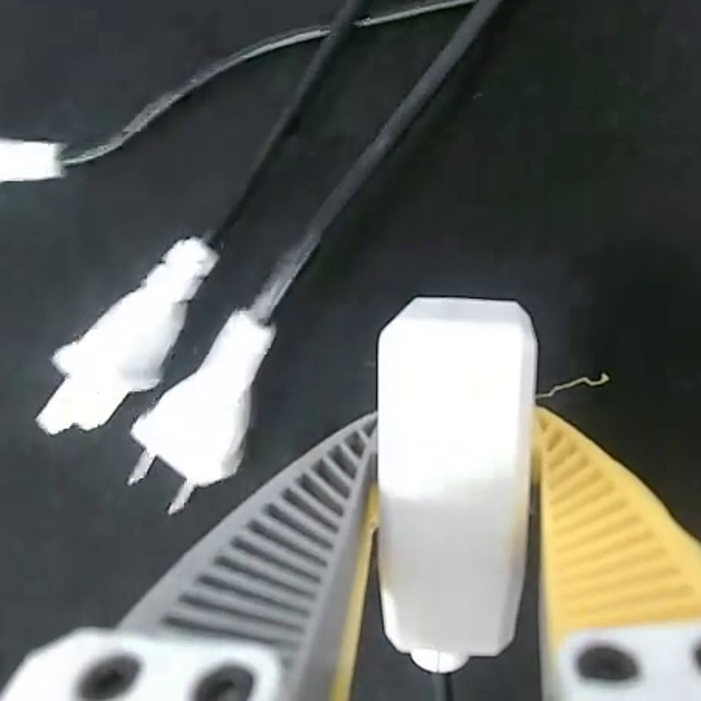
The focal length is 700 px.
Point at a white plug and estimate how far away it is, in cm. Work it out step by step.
Location: (116, 359)
Edge pixels: (104, 314), (160, 376)
Apparent span = sqrt((160 - 104)^2 + (376 - 314)^2) = 84 px
Real span ≈ 2.0 cm
Distance from the camera = focal length * real span / apparent span = 700 * 2.0 / 84 = 16.7 cm
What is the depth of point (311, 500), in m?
0.10
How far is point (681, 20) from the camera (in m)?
0.17
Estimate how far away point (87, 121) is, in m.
0.20
